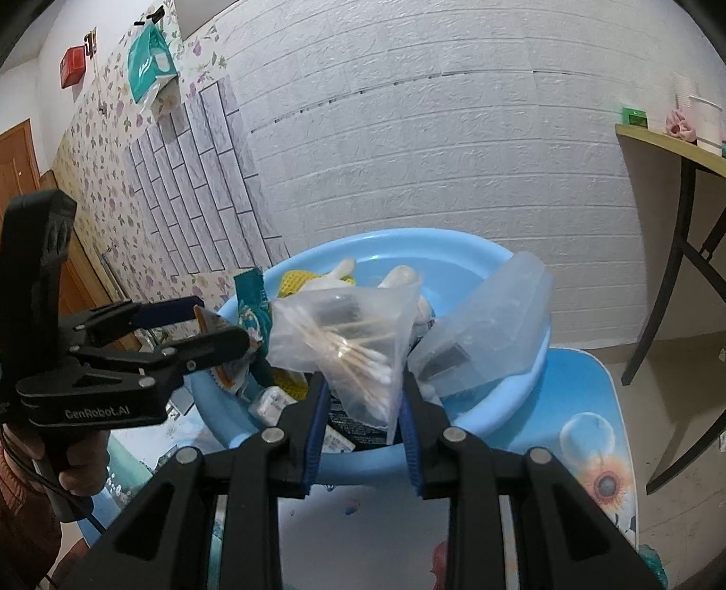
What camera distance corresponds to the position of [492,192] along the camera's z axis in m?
0.560

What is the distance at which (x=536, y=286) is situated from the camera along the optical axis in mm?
116

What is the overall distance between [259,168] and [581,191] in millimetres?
785

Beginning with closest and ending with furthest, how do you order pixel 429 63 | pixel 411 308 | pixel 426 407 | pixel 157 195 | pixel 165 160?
1. pixel 426 407
2. pixel 411 308
3. pixel 429 63
4. pixel 165 160
5. pixel 157 195

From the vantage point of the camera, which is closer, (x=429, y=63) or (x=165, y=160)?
(x=429, y=63)

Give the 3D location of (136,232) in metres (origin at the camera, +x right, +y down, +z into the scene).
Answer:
(-0.982, -0.281, 0.950)

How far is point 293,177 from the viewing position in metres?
0.668

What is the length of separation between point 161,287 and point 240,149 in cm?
83.5

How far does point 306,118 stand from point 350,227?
0.293 metres

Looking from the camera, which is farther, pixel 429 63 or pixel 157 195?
pixel 157 195

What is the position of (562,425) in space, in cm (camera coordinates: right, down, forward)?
(14.8, 9.6, 16.0)

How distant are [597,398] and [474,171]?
20.42 inches

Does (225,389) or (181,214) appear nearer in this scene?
(225,389)

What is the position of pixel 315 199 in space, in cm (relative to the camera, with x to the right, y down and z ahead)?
(-11.8, -23.9, 68.8)

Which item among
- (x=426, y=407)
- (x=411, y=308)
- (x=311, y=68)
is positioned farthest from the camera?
(x=311, y=68)

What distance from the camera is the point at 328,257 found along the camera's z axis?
30.1 cm

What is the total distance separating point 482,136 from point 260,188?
1.844 feet

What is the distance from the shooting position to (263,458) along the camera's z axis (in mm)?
64

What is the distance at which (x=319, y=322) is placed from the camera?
5.39 inches

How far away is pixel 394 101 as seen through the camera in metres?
0.505

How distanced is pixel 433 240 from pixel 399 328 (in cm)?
16.4

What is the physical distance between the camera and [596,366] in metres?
0.189

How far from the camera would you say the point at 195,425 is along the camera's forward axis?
0.244 m
